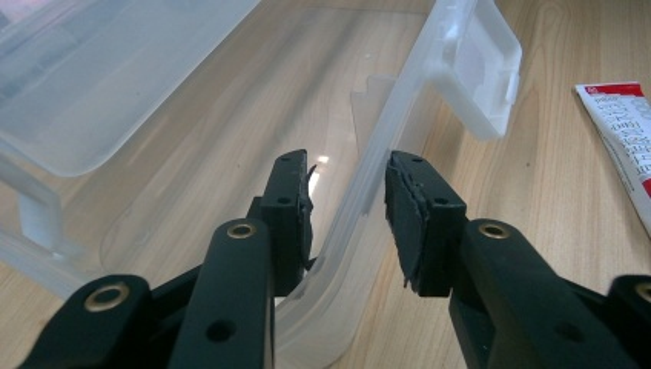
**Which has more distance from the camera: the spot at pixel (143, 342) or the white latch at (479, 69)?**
The white latch at (479, 69) is further.

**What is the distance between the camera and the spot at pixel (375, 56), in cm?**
Maybe 28.2 centimetres.

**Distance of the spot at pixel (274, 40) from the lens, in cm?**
About 31.9 centimetres.

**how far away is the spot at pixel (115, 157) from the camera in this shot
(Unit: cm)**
That's 26.0 centimetres.

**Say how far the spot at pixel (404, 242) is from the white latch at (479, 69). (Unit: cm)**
I'd say 11.0 centimetres.

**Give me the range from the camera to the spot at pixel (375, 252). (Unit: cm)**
Depth: 18.2 centimetres.

